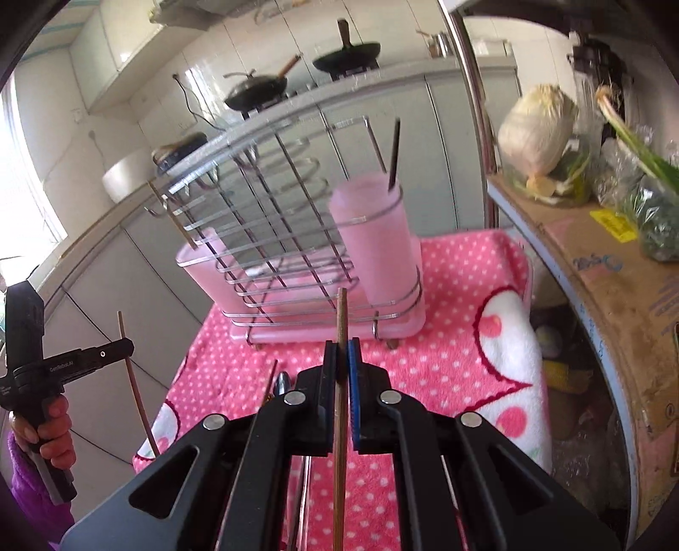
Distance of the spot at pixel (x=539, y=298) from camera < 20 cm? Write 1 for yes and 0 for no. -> 0
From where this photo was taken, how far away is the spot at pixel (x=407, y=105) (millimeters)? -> Close to 760 mm.
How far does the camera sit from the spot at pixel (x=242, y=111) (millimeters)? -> About 1007 mm.
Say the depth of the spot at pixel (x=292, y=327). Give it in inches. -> Estimated at 12.4 in.
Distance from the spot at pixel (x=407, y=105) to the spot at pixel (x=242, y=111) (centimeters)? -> Somewhere around 77.4 cm.
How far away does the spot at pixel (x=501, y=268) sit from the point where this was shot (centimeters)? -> Maybe 28.4 cm.
